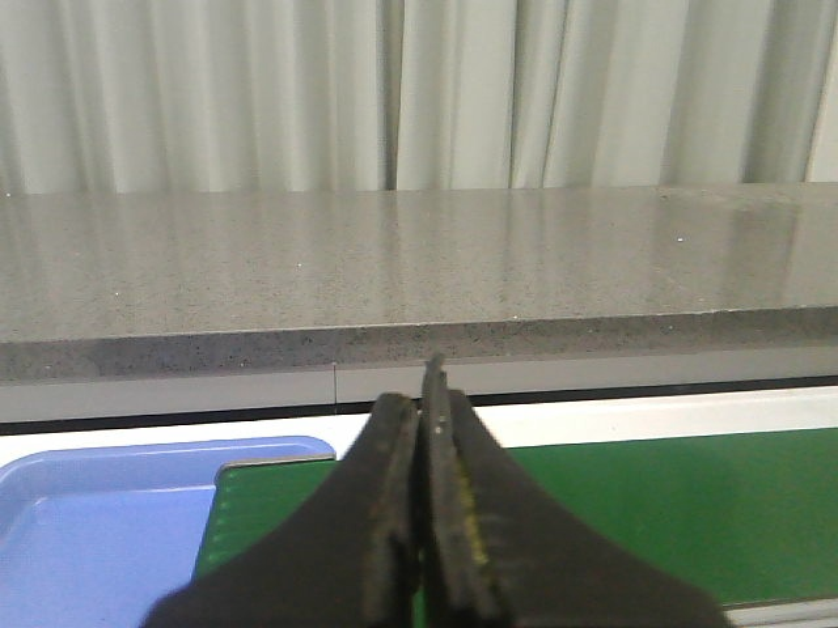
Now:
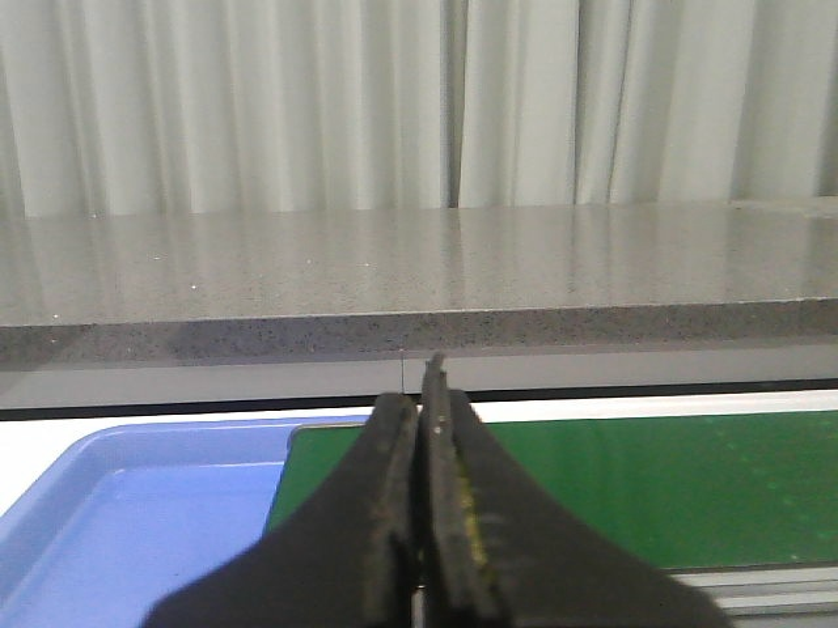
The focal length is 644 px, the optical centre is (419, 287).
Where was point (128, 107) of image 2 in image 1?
[42, 78]
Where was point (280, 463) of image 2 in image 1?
[210, 488]
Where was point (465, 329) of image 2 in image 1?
[397, 342]
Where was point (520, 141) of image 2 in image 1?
[458, 125]
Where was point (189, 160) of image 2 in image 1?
[110, 136]
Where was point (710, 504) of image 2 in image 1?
[617, 544]
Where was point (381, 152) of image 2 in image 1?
[316, 132]
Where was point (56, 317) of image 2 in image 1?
out of view
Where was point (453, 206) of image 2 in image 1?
[391, 188]
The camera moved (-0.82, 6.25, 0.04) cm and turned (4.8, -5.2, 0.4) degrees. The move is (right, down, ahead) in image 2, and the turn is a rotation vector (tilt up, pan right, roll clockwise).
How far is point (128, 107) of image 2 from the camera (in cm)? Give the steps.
In image 1: (42, 78)
Lens distortion: small
Corrected for the turn = (42, 78) rotated by (-4.8, 5.2, -0.4) degrees = (123, 147)
Parallax in y = 147 − 107 = 40 px
Pixels from centre = 147 − 287 = -140 px
Depth = (focal length × move down − pixels from centre × move ahead) / parallax = (644 × 6.25 − (-140) × 0.04) / 40 = (4025 − (-5.6)) / 40 = 4030.6 / 40 = 100.8 cm
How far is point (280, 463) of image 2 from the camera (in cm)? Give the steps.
In image 1: (210, 488)
Lens distortion: small
Corrected for the turn = (210, 488) rotated by (-4.8, 5.2, -0.4) degrees = (269, 544)
Parallax in y = 544 − 463 = 81 px
Pixels from centre = 544 − 287 = 257 px
Depth = (focal length × move down − pixels from centre × move ahead) / parallax = (644 × 6.25 − 257 × 0.04) / 81 = (4025 − 10.28) / 81 = 4014.72 / 81 = 49.6 cm
